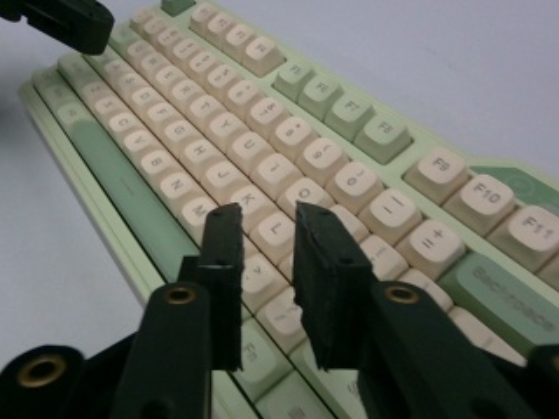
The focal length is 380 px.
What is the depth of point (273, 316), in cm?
12.9
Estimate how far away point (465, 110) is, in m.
0.21
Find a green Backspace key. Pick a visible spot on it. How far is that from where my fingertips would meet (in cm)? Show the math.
Where the fingertips would meet: pixel (264, 238), depth: about 11.2 cm
Green Backspace key: pixel (509, 302), depth: about 11.7 cm
Forward = object depth - fingertip depth = 11.7 - 11.2 = 0.5 cm
Right of the fingertips: about 7.6 cm
Down from the fingertips: about 2.0 cm
Distance = sqrt(forward^2 + right^2 + down^2) = sqrt(0.5^2 + 7.6^2 + 2.0^2) = 7.9 cm
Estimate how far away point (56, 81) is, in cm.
23.2
